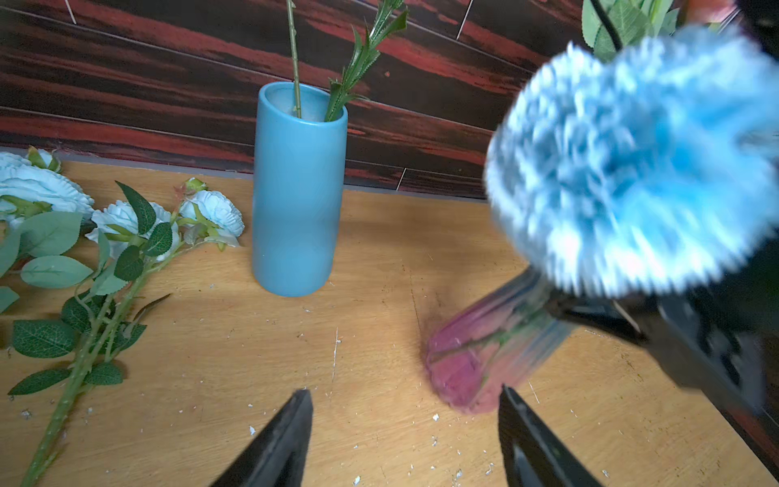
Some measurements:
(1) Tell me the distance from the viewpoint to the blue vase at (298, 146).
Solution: From the lens, the blue vase at (298, 146) is about 22.3 centimetres away.
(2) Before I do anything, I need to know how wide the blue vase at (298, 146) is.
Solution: To grasp the blue vase at (298, 146), the gripper must open about 8.1 centimetres.
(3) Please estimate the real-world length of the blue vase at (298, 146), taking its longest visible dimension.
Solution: From one end to the other, the blue vase at (298, 146) is roughly 21.7 centimetres.
